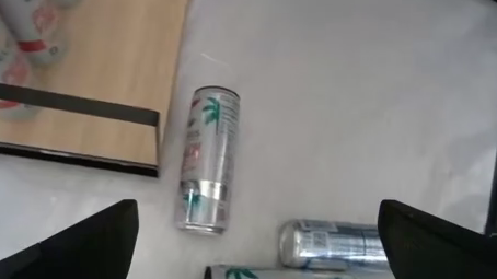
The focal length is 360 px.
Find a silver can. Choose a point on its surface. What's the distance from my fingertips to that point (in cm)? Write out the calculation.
Where the fingertips would meet: at (255, 214), depth ≈ 11.0 cm
Silver can: at (321, 245), depth ≈ 36.6 cm
Ahead = object depth - fingertip depth = 36.6 - 11.0 = 25.6 cm
Right of the fingertips ≈ 9.2 cm
Down from the fingertips ≈ 7.8 cm
Total distance = √(ahead² + right² + down²) = √(25.6² + 9.2² + 7.8²) = 28.3 cm
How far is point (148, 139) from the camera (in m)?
0.37
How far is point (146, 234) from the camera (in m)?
0.39
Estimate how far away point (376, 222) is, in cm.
44.0
